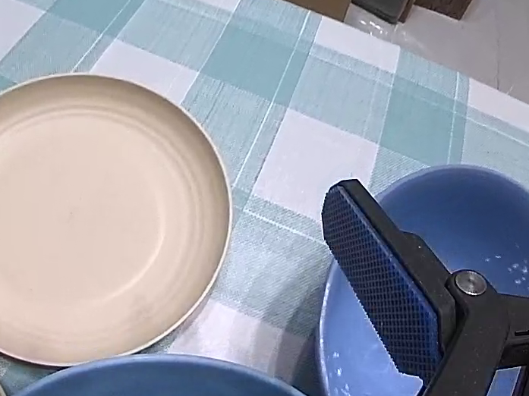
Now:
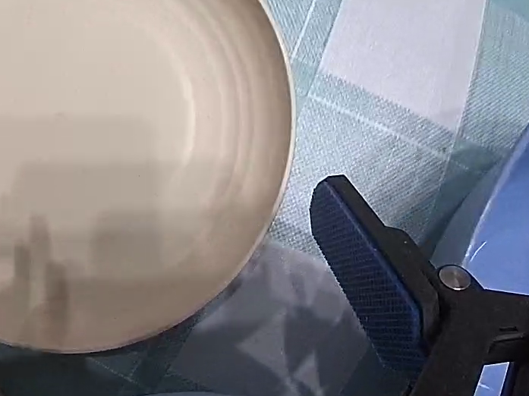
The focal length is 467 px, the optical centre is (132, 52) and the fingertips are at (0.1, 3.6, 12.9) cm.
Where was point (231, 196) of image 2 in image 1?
[184, 276]
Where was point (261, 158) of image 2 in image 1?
[208, 250]
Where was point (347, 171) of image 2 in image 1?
[268, 260]
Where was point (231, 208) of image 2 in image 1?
[183, 283]
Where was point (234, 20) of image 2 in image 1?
[196, 160]
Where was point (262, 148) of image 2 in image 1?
[209, 243]
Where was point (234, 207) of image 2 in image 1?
[186, 282]
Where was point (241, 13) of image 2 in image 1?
[201, 155]
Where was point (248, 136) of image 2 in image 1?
[200, 237]
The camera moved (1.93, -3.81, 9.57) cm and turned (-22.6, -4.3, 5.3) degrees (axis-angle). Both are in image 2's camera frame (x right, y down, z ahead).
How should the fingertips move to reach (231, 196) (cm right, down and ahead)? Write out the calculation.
Same point in image 1: (184, 276)
Lens distortion: too large to triangulate
Depth by eye ≈ 16.8 cm
Right of the camera ≈ 3.7 cm
Down from the camera ≈ 5.5 cm
From the fingertips = (right, down, depth) - fingertips = (3.7, 5.5, 16.8) - (0.1, 3.6, 12.9) = (3.6, 1.9, 3.9) cm
Between the fingers? no
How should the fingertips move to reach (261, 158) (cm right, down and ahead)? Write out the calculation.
Same point in image 1: (208, 250)
Lens distortion: too large to triangulate
Depth by eye ≈ 16.6 cm
Right of the camera ≈ 4.8 cm
Down from the camera ≈ 3.9 cm
From the fingertips = (right, down, depth) - fingertips = (4.8, 3.9, 16.6) - (0.1, 3.6, 12.9) = (4.7, 0.3, 3.7) cm
Between the fingers? no
